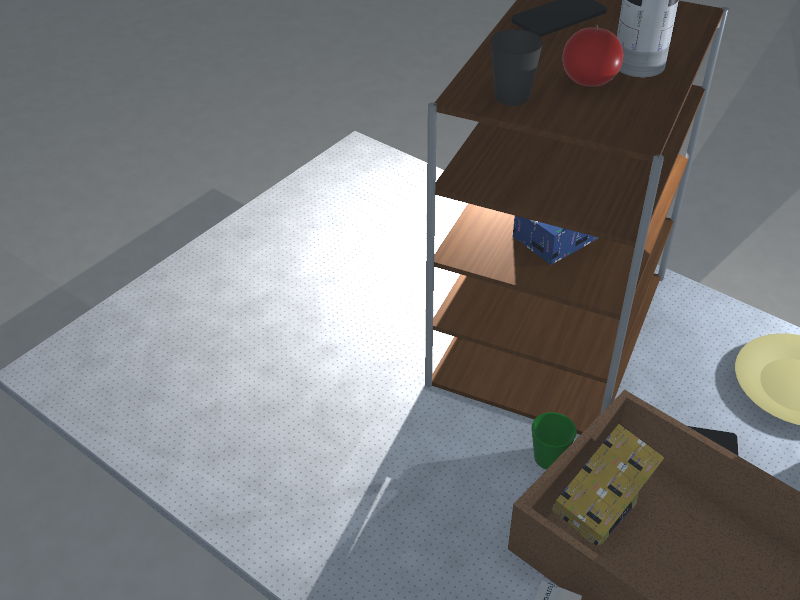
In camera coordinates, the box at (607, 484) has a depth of 4.7 ft.
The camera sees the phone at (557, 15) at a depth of 4.9 ft.
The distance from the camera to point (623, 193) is 4.6 ft.
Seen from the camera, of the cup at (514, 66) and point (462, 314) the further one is point (462, 314).
